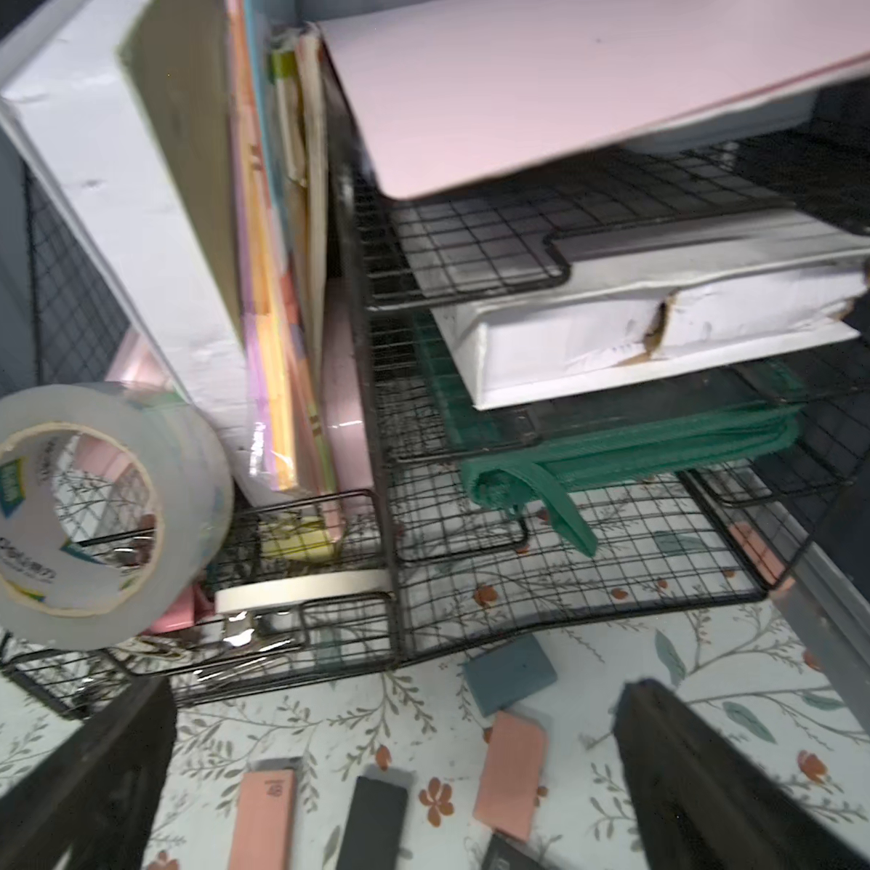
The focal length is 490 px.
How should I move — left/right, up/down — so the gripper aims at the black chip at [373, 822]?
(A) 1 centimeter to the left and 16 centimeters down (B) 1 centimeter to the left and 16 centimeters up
(A) 1 centimeter to the left and 16 centimeters down
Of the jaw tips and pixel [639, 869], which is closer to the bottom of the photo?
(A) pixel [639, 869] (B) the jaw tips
(A) pixel [639, 869]
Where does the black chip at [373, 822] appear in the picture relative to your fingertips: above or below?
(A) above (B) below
(B) below
